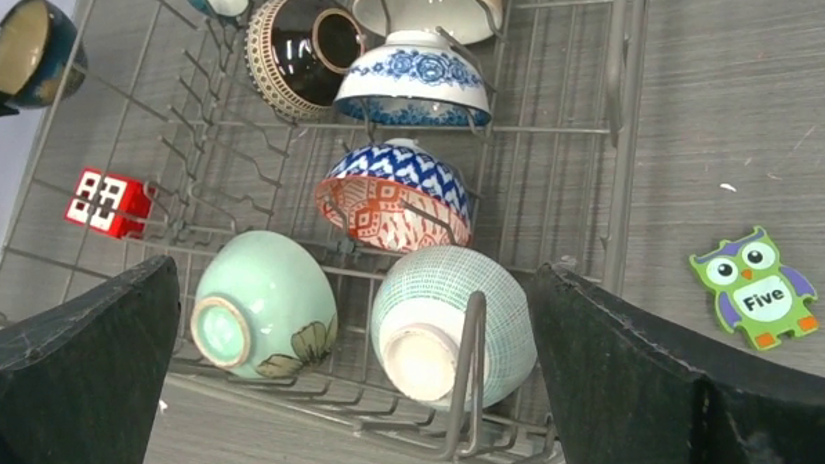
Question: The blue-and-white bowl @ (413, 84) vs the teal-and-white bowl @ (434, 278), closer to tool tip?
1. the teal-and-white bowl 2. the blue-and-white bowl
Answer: 1

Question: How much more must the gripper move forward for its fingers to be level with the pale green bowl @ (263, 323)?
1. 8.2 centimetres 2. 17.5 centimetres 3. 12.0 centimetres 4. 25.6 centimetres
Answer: 3

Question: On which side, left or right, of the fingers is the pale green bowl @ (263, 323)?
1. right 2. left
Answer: 2

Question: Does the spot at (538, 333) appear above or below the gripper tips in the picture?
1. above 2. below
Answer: 2

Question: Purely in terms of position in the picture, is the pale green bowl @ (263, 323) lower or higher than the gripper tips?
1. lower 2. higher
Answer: 1

